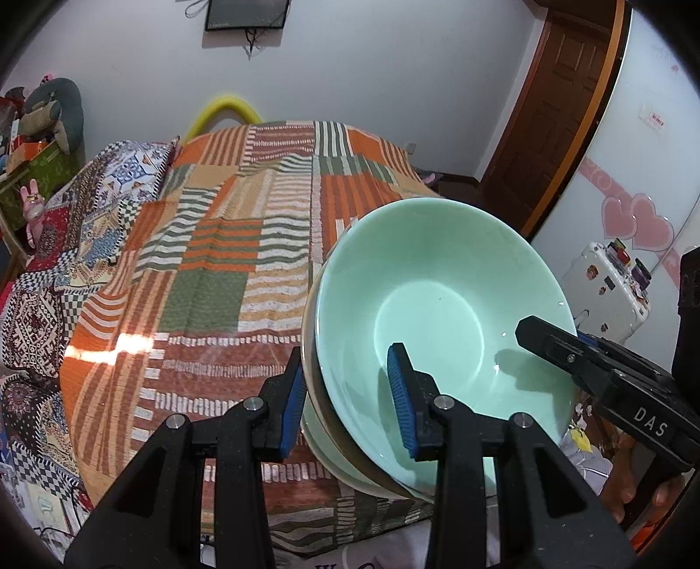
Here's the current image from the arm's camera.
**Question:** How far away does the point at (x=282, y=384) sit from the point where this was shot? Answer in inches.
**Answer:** Close to 3.4 in.

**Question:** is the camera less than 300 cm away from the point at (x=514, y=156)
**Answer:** yes

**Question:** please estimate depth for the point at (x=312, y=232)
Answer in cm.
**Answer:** The point at (x=312, y=232) sits about 41.5 cm away.

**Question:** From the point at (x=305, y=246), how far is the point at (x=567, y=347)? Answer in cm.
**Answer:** My estimate is 34.8 cm.

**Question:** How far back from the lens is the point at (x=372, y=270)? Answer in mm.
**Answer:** Close to 136 mm.

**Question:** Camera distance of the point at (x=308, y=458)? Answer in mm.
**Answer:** 194 mm.

